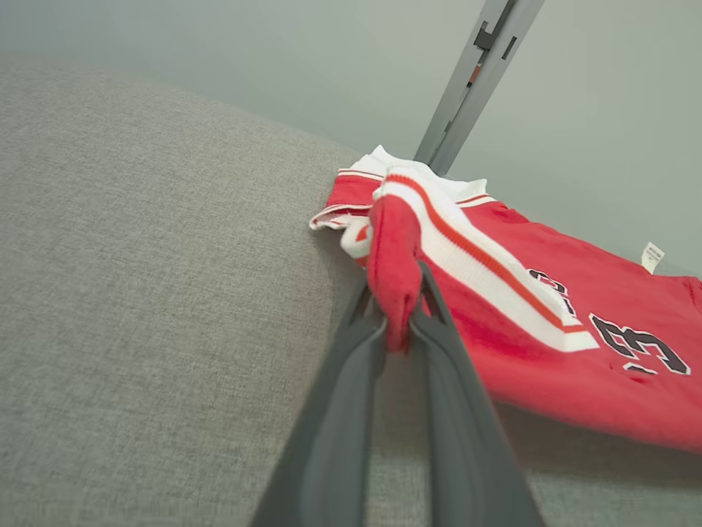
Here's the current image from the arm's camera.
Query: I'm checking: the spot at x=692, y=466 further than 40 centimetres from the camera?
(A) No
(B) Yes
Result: (A)
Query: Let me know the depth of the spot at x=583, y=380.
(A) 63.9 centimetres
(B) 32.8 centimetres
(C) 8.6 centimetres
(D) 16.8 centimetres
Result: (D)
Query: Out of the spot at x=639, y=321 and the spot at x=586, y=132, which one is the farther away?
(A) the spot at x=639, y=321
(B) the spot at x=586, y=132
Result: (B)
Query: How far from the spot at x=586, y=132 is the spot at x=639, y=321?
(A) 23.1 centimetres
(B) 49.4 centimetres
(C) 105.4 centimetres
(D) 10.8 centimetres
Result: (B)
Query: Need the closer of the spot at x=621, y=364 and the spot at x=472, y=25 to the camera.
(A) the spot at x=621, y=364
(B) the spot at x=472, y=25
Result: (A)
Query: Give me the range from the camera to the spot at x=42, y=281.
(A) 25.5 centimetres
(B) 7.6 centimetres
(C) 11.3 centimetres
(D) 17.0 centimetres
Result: (D)
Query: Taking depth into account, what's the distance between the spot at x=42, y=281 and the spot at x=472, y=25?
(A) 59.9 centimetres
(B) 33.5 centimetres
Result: (A)
